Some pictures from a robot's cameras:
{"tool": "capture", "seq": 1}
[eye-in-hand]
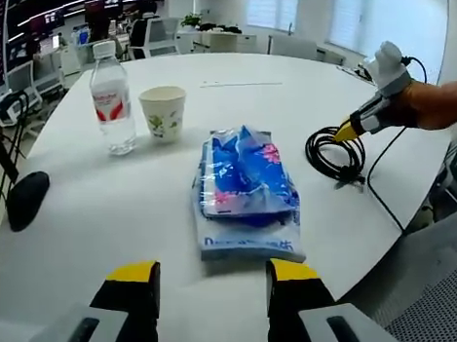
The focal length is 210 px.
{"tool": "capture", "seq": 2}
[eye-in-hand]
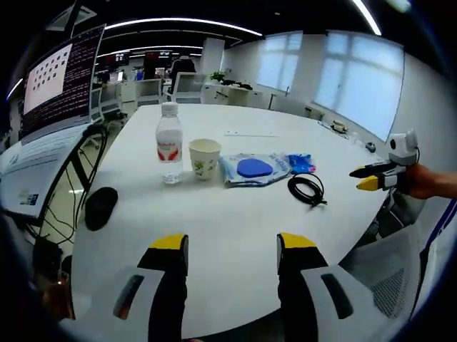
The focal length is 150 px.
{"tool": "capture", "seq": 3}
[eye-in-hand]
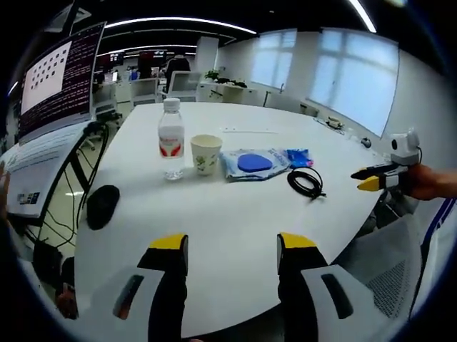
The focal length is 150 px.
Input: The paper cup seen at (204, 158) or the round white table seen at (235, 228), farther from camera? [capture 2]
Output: the paper cup
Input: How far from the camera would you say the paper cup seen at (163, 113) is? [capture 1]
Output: 28.9 cm
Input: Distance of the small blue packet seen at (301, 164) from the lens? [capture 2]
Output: 49.5 cm
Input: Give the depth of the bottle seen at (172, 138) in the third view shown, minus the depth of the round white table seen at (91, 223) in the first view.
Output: 5.7 cm
